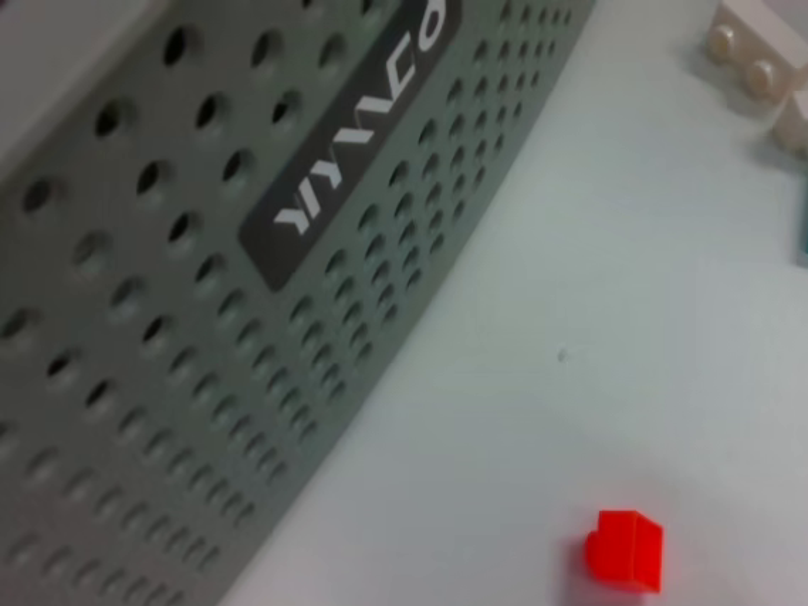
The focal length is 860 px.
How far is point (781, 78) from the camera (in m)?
0.246
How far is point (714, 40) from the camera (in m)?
0.255
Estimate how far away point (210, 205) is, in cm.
10.4
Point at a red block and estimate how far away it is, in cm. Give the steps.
Position in the image: (622, 554)
Opposite edges: (622, 589), (625, 511)
Apparent size = √((625 - 622)² + (589 - 511)²) = 78 px
Actual size ≈ 1.7 cm
Depth = focal length · actual size / apparent size = 860 · 1.7 / 78 = 18.7 cm
